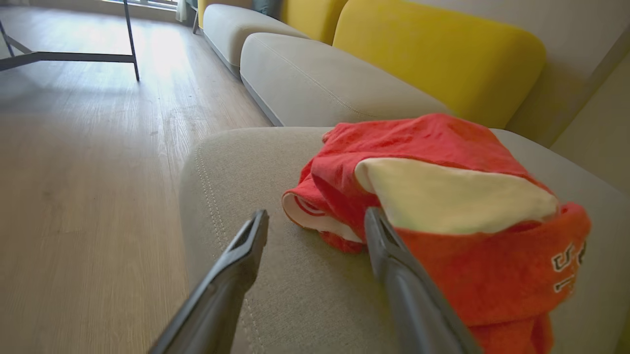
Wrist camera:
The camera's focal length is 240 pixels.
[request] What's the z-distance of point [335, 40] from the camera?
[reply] 146.2 cm.
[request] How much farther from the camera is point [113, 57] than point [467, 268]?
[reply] 102.7 cm.
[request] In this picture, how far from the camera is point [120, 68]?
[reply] 135.4 cm.
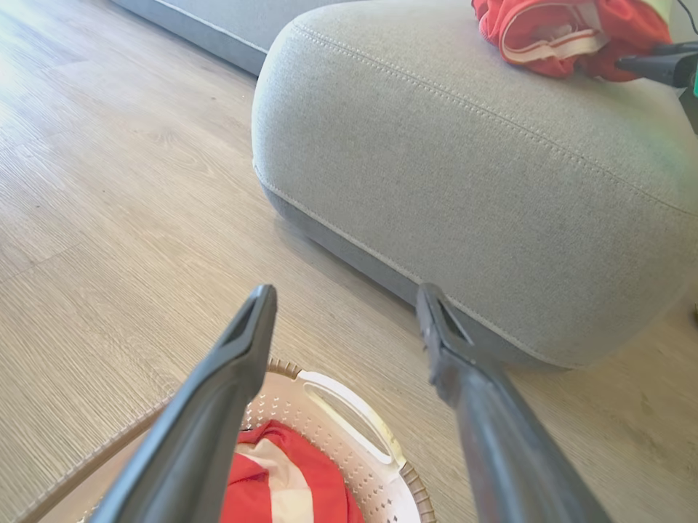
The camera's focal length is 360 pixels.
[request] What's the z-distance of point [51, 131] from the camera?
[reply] 68.9 cm.
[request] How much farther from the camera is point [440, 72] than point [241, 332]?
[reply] 27.7 cm.
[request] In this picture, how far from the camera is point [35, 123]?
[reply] 69.7 cm.
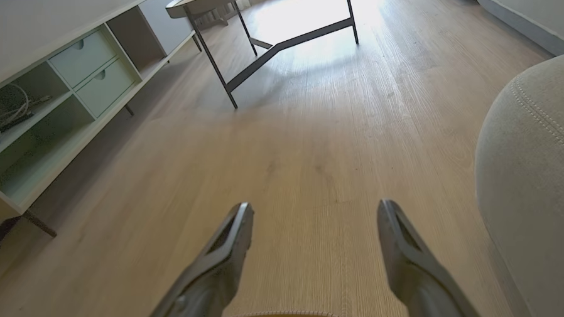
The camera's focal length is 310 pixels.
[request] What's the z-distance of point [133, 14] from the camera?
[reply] 188.2 cm.
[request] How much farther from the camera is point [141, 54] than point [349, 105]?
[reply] 91.3 cm.
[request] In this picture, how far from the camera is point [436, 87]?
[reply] 98.9 cm.
